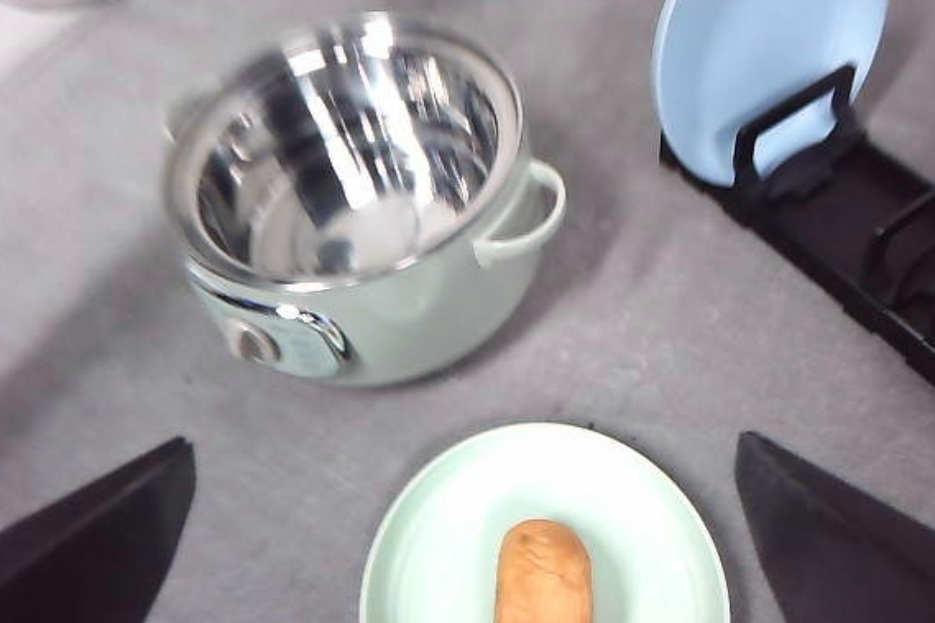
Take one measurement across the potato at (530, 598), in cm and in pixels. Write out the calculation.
True size ≈ 4.9 cm
Edges: (497, 598), (592, 598)
Size in the image = 592 − 497 = 95 px
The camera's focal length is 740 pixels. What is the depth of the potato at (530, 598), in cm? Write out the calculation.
Distance from the camera = focal length × true size / size in the image = 740 × 4.9 / 95 = 38.2 cm
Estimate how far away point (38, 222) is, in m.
0.687
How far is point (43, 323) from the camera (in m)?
0.615
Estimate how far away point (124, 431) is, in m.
0.541
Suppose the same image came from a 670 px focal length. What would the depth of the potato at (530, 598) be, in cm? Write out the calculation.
Distance from the camera = focal length × true size / size in the image = 670 × 4.9 / 95 = 34.6 cm
